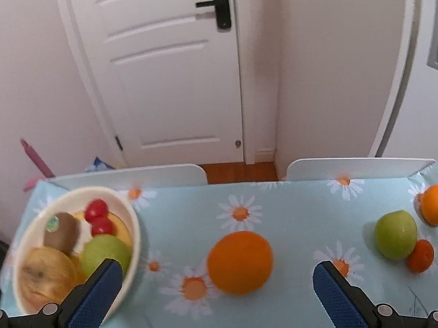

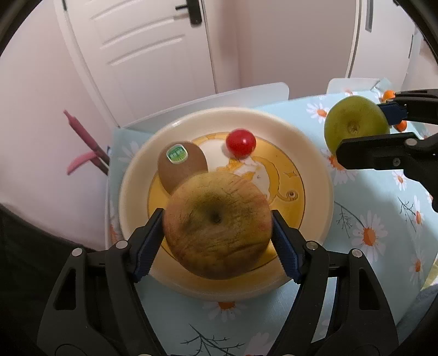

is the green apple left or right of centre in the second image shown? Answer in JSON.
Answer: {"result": "right"}
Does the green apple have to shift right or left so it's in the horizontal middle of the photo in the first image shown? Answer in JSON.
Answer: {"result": "left"}
